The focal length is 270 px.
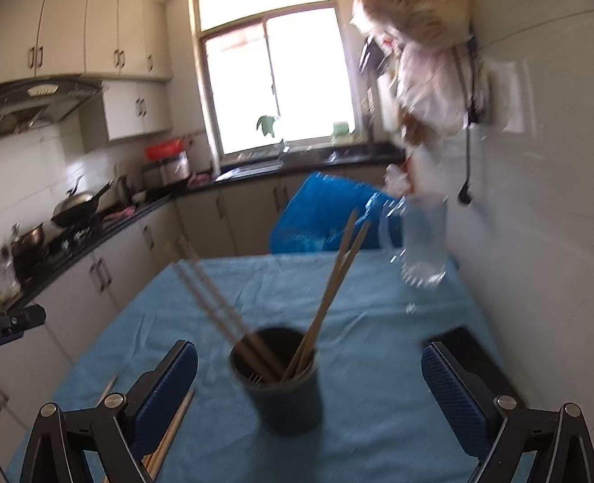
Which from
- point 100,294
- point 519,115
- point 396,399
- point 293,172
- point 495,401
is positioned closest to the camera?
point 495,401

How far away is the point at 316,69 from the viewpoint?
69.37 inches

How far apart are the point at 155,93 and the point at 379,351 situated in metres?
2.317

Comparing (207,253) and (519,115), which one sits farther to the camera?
(207,253)

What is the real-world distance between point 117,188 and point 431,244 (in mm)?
2082

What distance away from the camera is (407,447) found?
196mm

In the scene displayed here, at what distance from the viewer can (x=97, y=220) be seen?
1.238m

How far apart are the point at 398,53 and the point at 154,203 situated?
1464 mm

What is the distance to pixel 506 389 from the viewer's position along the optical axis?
8.09 inches

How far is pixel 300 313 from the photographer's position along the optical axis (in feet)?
1.428

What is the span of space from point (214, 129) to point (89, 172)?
1058 millimetres

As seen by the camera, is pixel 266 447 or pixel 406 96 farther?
pixel 406 96

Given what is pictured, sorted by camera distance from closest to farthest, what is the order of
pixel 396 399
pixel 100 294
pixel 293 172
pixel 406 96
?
pixel 396 399 → pixel 406 96 → pixel 100 294 → pixel 293 172

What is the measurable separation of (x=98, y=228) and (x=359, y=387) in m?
1.503

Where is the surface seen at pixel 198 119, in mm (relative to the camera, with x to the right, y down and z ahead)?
(-797, -999, 1959)

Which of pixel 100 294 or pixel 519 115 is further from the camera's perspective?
pixel 100 294

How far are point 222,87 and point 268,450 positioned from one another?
7.735ft

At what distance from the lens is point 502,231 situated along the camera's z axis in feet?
1.431

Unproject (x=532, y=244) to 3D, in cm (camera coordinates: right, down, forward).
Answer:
(39.2, -0.5, 32.9)

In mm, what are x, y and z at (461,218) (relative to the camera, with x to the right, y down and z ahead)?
(459, -74, 662)

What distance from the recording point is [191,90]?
1.864m

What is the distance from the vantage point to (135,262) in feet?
4.213

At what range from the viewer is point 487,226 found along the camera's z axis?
1.642ft
